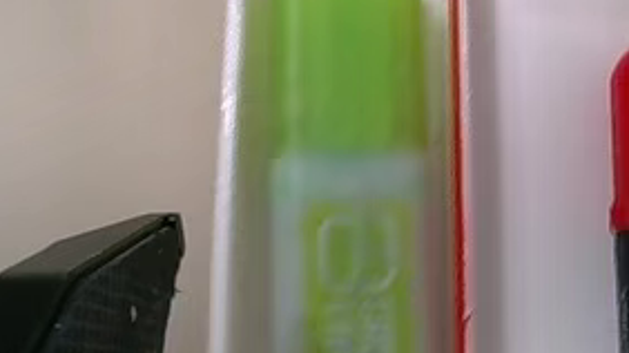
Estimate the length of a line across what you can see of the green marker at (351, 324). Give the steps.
Actual span ≈ 2.3 cm
Opposite edges: (272, 326), (426, 323)
Span in the image = √((426 - 272)² + (326 - 323)²) = 154 px
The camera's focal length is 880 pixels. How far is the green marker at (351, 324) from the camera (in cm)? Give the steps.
Distance = focal length · actual span / span in the image = 880 · 2.3 / 154 = 13.1 cm
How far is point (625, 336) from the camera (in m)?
0.13
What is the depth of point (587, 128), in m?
0.15
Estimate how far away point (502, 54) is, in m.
0.15
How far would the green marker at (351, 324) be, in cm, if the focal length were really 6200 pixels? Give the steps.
Distance = focal length · actual span / span in the image = 6200 · 2.3 / 154 = 92.6 cm
